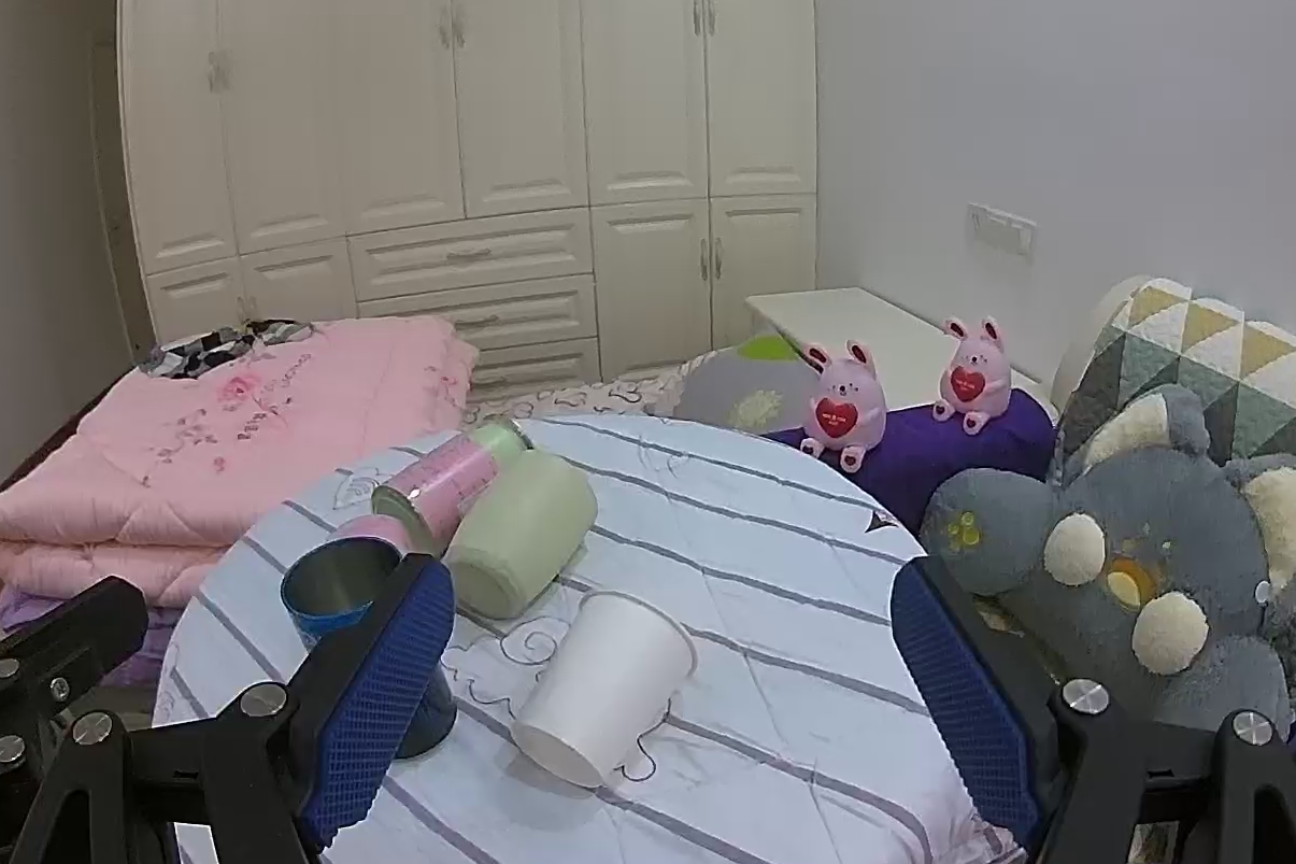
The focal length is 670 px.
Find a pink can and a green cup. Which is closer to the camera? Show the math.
Pink can: pixel (444, 481), depth ≈ 46.3 cm
Green cup: pixel (522, 529), depth ≈ 41.1 cm
Compare the depths: 41.1 < 46.3
Closer to the camera: green cup
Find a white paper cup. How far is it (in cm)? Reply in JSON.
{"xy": [612, 676], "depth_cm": 29.4}
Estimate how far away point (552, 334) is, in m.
2.175
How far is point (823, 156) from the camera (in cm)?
211.8
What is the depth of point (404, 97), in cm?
179.1
